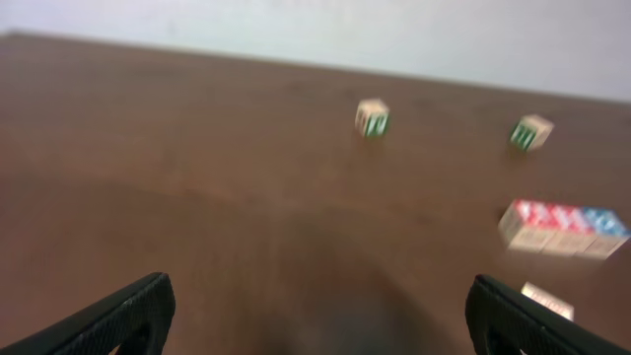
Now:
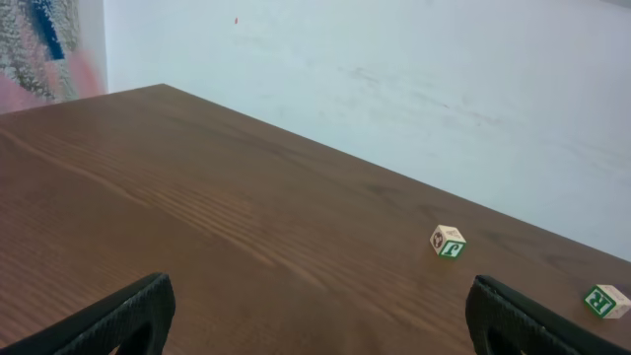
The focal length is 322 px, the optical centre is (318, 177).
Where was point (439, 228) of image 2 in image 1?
[361, 105]
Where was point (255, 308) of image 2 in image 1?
[164, 242]
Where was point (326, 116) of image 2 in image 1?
[221, 21]
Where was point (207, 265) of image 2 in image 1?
[100, 216]
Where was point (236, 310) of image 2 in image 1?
[141, 251]
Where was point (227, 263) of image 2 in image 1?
[124, 207]
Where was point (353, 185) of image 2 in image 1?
[266, 89]
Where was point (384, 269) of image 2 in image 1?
[307, 164]
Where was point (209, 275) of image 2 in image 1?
[104, 225]
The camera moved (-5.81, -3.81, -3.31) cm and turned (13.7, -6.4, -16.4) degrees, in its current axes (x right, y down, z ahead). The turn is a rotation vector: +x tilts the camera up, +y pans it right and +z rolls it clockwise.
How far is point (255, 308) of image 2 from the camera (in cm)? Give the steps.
In image 1: (164, 242)
Lens distortion: small
Corrected for the turn = (164, 242) rotated by (-13.7, 6.4, 16.4) degrees = (175, 278)
Shift in x = 175 - 255 = -80 px
Pixels from centre = 175 - 318 = -143 px
Depth = (focal length × move right - pixels from centre × move ahead) / shift = (322 × (-5.81) - (-143) × (-3.31)) / (-80) = (-1870.82 - 473.33) / (-80) = -2344.15 / (-80) = 29.3 cm
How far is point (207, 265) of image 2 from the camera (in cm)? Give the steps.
In image 1: (100, 216)
Lens distortion: small
Corrected for the turn = (100, 216) rotated by (-13.7, 6.4, 16.4) degrees = (130, 233)
Shift in x = 130 - 207 = -77 px
Pixels from centre = 130 - 318 = -188 px
Depth = (focal length × move right - pixels from centre × move ahead) / shift = (322 × (-5.81) - (-188) × (-3.31)) / (-77) = (-1870.82 - 622.28) / (-77) = -2493.1 / (-77) = 32.4 cm
